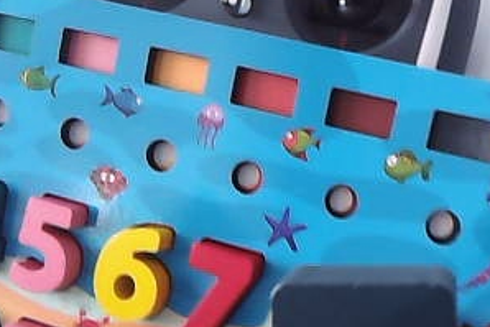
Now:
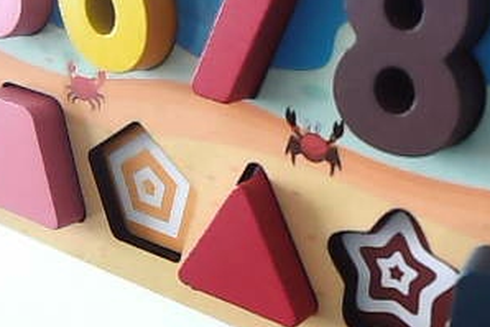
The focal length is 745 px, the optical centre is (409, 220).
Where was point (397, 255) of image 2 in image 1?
out of view
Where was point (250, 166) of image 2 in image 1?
out of view
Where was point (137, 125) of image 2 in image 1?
out of view
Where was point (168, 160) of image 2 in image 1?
out of view
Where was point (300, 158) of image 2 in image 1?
out of view
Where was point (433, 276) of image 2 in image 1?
out of view
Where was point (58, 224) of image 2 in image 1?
out of view
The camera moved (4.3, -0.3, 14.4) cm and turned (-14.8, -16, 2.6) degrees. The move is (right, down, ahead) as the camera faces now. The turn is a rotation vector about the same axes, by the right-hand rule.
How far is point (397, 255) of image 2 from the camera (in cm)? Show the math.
In image 1: out of view, so can't triangulate
Estimated depth ≈ 16.7 cm
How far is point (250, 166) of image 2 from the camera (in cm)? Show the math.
In image 1: out of view, so can't triangulate
Estimated depth ≈ 17.5 cm
